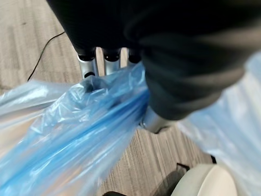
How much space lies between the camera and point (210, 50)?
0.045 meters

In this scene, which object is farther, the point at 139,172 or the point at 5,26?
the point at 139,172

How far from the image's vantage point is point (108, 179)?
659 millimetres

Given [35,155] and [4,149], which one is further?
[4,149]

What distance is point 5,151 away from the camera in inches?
5.36

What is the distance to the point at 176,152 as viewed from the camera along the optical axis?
3.610ft

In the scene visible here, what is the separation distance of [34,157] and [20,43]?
0.636 meters

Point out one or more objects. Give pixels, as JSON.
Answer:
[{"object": "bag", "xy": [81, 131]}]

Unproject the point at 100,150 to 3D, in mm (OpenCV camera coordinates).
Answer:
(-31, 42, 121)

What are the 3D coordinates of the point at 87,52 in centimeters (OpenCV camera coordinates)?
(-4.0, -4.5, 10.9)

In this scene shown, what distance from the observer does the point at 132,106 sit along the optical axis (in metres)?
0.120

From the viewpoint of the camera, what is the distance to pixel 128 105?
120 mm

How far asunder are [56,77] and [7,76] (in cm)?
16.9

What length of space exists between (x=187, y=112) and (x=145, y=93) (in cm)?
5.4

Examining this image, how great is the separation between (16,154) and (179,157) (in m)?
1.194

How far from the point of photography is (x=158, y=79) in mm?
62

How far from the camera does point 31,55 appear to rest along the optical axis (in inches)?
21.45

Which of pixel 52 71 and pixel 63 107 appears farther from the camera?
pixel 52 71
